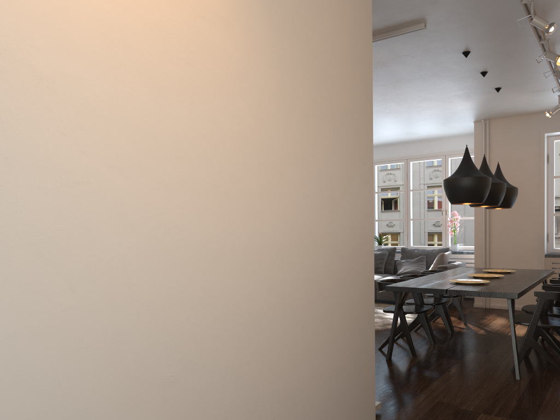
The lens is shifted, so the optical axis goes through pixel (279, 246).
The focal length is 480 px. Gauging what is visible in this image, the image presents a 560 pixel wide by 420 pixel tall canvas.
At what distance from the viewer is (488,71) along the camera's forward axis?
16.3ft

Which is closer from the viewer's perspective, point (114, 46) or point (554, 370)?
point (114, 46)

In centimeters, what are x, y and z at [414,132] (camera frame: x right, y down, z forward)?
(223, -188, 799)

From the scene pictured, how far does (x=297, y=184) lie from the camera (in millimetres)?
2114

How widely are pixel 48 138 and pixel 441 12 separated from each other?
10.9 ft

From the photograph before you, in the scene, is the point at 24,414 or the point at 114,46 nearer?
the point at 24,414

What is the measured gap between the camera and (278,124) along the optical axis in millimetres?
1995

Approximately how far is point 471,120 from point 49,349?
282 inches

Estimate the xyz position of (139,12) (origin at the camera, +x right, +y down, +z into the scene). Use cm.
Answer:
(-41, -69, 142)

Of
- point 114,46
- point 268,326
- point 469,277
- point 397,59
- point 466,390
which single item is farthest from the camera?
point 469,277

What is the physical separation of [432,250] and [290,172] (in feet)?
21.3

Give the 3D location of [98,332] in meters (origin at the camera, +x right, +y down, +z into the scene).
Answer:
(-0.49, 0.23, 1.31)

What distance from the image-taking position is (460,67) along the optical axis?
190 inches

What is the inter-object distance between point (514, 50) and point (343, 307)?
3.34 m

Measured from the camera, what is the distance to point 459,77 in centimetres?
513

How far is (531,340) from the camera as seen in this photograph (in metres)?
3.91

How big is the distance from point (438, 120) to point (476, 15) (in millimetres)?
3553

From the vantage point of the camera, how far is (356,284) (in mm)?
2594

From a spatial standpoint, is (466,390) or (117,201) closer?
(117,201)

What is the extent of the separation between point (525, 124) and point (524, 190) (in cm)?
93

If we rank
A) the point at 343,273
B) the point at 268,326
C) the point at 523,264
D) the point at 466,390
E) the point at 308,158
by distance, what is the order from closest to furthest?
the point at 268,326
the point at 308,158
the point at 343,273
the point at 466,390
the point at 523,264

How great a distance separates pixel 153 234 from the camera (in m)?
1.47

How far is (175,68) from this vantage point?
1.53 metres
